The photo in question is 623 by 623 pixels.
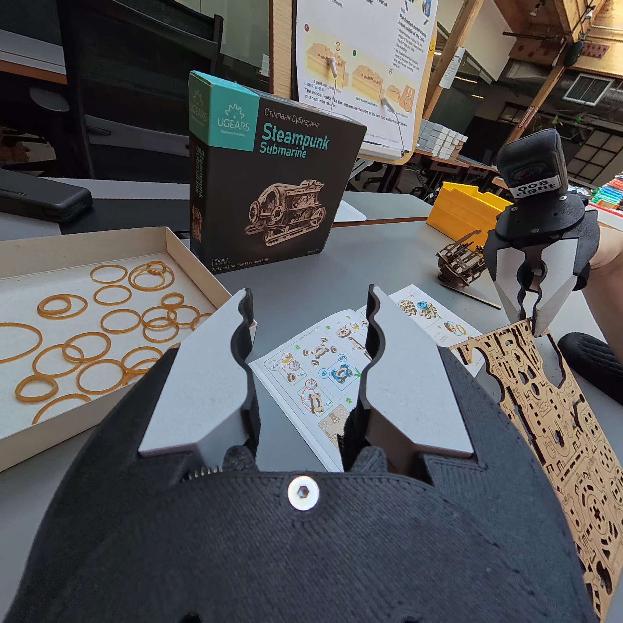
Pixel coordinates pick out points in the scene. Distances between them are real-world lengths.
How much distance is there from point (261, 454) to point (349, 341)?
0.417 ft

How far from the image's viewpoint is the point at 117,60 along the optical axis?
2.700 feet

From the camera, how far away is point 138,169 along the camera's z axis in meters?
1.07

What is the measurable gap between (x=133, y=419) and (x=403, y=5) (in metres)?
0.60

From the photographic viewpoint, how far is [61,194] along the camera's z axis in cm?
29.1

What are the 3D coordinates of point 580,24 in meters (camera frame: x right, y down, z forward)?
(5.065, -5.388, 4.913)

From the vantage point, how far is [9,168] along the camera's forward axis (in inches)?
56.10

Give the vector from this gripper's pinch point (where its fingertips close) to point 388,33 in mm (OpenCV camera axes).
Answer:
(115, -400, 236)

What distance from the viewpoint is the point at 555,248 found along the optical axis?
25.8 centimetres

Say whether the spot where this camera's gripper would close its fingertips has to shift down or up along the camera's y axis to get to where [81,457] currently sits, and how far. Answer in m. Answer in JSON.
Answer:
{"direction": "down", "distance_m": 0.048}

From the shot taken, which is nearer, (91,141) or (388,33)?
(388,33)

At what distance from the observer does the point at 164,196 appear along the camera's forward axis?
15.83 inches

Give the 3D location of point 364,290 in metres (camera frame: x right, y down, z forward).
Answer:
(0.073, -0.029, 0.364)

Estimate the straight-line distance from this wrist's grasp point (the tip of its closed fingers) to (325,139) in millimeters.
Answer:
204

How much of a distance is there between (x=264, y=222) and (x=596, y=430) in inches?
14.46

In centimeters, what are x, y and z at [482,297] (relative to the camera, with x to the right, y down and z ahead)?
(29.8, -2.4, 45.7)

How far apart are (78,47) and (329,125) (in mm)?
1033

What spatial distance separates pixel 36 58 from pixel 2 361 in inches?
61.62

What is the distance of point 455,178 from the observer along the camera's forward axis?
4.07 meters

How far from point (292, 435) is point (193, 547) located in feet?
0.51

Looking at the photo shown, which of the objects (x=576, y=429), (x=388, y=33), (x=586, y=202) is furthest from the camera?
(x=388, y=33)

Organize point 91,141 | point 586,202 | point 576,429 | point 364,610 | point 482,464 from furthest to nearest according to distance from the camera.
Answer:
point 91,141
point 586,202
point 576,429
point 482,464
point 364,610

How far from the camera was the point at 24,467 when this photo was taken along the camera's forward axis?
5.45 inches

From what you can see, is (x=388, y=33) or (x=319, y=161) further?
(x=388, y=33)

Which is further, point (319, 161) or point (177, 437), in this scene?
point (319, 161)

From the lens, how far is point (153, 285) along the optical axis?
0.849ft

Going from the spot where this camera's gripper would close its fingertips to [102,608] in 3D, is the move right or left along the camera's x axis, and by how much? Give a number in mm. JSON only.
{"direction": "left", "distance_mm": 30}
